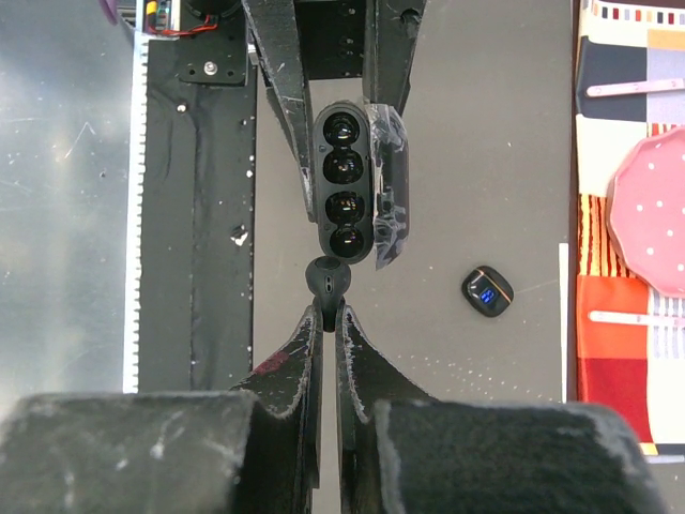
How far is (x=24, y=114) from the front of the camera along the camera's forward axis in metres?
0.430

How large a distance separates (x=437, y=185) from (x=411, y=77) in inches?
4.98

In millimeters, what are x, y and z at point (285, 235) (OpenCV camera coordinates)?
(-61, -27, 450)

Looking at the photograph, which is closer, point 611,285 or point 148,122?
point 148,122

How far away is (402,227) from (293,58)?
0.077m

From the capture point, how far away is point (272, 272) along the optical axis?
447 mm

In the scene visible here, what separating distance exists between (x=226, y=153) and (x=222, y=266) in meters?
0.120

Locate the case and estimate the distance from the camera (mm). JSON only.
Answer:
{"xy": [343, 181], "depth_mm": 179}

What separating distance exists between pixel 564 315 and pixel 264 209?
1.160ft

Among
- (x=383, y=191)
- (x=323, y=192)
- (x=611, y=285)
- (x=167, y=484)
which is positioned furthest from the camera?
(x=611, y=285)

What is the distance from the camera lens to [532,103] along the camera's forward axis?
48.1 centimetres

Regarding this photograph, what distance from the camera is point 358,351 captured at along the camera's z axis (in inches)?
3.96

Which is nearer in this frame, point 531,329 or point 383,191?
point 383,191

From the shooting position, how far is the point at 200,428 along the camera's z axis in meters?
0.032

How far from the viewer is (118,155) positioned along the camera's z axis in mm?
435

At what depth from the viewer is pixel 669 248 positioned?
1.550 ft

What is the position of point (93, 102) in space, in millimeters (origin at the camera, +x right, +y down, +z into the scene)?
(-261, -166, 436)

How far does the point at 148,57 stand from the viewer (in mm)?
443
